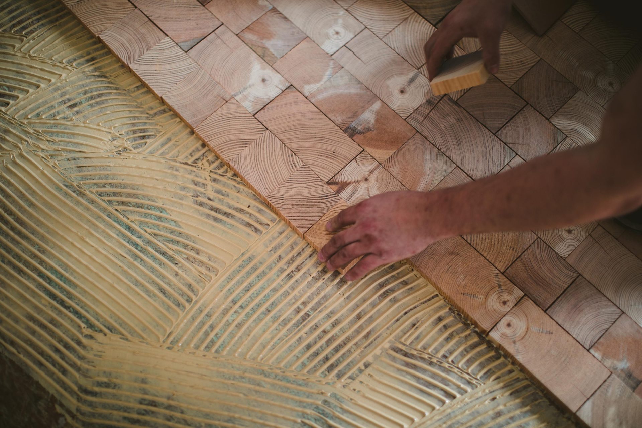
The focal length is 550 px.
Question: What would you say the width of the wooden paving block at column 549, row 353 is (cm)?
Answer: 6.8 cm.

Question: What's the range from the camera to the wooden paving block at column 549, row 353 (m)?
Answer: 0.692 m.

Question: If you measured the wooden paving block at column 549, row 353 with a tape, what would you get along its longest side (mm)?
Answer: 145 mm.

